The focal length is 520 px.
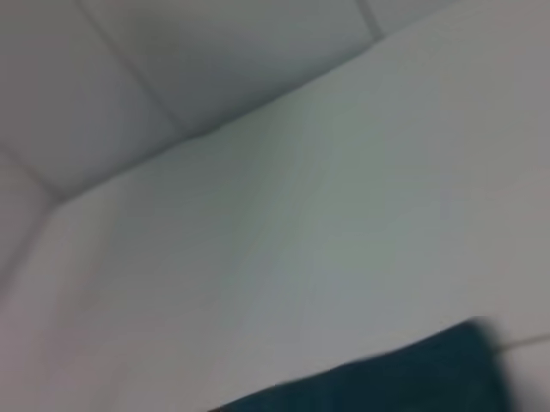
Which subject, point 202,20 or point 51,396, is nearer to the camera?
point 51,396

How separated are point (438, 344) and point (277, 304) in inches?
6.74

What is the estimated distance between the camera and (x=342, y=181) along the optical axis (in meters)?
0.587

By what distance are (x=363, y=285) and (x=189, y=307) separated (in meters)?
0.215

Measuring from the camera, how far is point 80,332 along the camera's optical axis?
0.675 metres

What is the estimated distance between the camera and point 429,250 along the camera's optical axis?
1.440 ft

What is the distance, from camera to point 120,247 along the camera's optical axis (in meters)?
0.789

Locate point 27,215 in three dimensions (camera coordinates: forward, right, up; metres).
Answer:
(1.055, -0.506, -0.013)

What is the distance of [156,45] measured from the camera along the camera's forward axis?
0.863 meters

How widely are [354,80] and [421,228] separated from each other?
372 millimetres

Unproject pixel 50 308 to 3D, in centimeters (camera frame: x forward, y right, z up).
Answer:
(77.7, -33.9, -14.8)

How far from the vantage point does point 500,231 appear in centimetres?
41.3

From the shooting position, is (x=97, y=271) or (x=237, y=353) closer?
(x=237, y=353)

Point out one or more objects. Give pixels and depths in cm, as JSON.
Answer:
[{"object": "blue shirt", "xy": [387, 381], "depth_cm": 37.1}]

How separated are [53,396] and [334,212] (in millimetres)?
388

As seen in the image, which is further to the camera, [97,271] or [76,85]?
[76,85]

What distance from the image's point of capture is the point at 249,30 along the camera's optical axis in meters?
0.823

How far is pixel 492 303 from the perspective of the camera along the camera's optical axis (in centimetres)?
37.0
